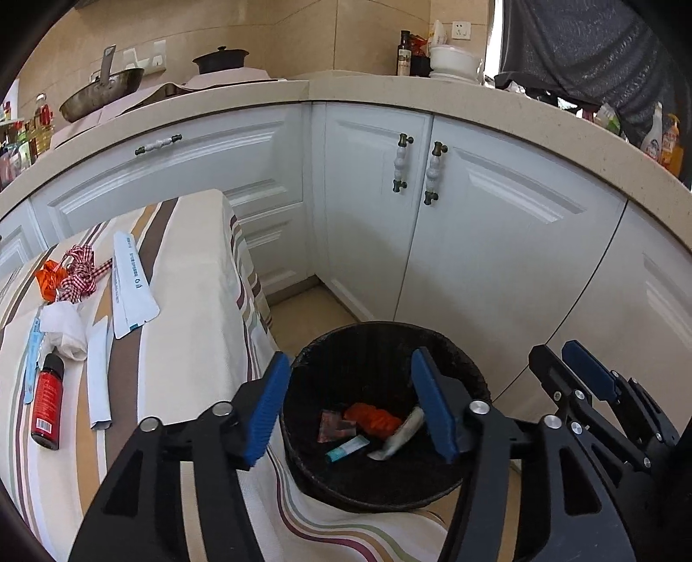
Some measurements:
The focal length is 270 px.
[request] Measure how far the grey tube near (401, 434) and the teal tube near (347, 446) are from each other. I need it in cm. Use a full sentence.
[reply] As the crow flies, the grey tube near (401, 434) to the teal tube near (347, 446) is 8.4 cm.
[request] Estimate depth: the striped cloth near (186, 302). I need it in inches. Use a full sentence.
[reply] The camera is separated from the striped cloth near (186, 302) by 6.7 in.
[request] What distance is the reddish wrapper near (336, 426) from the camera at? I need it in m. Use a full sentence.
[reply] The z-distance from the camera to the reddish wrapper near (336, 426) is 0.380 m.
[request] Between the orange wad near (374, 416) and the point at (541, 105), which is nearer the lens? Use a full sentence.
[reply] Between the point at (541, 105) and the orange wad near (374, 416), the lens is nearest to the point at (541, 105).
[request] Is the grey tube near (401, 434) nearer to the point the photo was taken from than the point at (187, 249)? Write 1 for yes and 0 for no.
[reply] 0
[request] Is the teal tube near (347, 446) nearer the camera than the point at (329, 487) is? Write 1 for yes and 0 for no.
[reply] 0
